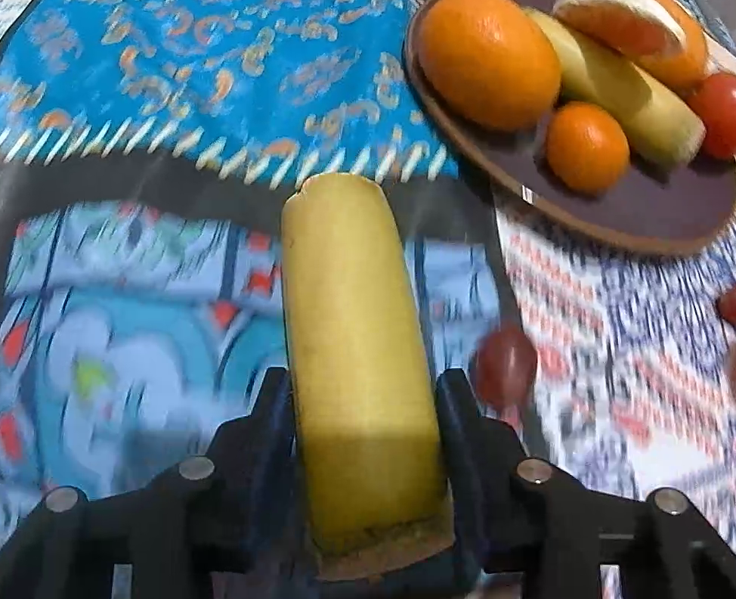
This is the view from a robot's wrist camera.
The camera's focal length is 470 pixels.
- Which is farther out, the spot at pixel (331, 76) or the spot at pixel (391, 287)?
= spot at pixel (331, 76)
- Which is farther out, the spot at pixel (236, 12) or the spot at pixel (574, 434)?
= spot at pixel (236, 12)
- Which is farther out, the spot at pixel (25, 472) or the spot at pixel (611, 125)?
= spot at pixel (611, 125)
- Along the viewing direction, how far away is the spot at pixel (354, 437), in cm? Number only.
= 10.1
